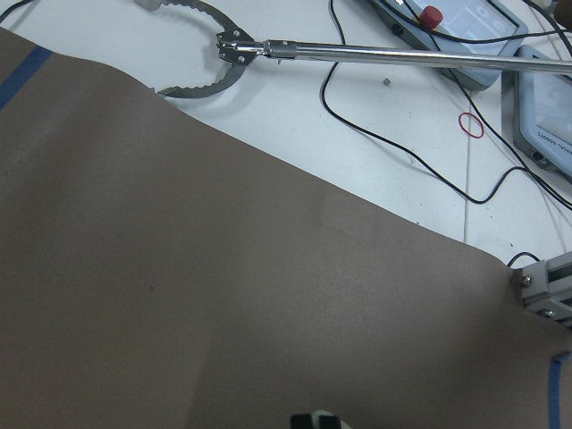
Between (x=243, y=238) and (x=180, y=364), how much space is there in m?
0.080

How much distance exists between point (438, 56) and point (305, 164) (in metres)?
0.235

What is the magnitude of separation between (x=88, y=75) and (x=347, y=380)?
0.794 ft

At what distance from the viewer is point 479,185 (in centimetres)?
52.0

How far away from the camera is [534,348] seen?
298mm

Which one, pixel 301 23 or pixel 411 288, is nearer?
pixel 411 288

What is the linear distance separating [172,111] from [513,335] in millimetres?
282

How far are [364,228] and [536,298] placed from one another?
0.448ft

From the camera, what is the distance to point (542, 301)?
0.971 feet

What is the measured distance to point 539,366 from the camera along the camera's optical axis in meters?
0.292

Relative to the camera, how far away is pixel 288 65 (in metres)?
0.485

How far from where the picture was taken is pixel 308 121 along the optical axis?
0.460 metres

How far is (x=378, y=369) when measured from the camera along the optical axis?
24.8 cm

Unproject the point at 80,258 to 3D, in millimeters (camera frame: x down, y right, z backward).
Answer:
(22, -106, -213)

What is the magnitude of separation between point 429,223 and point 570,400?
0.703 ft

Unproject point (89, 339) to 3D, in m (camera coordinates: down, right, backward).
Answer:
(0.059, -0.095, -0.200)

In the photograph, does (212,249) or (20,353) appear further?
(212,249)

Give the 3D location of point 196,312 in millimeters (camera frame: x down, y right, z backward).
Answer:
(51, -49, -223)

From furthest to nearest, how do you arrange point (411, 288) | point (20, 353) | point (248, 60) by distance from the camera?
point (248, 60)
point (411, 288)
point (20, 353)

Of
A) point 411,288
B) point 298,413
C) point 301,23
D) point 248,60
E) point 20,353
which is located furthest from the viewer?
point 301,23

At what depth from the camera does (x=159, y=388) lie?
0.202 m

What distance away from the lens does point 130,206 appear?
235 mm

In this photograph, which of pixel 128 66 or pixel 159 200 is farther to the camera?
pixel 128 66
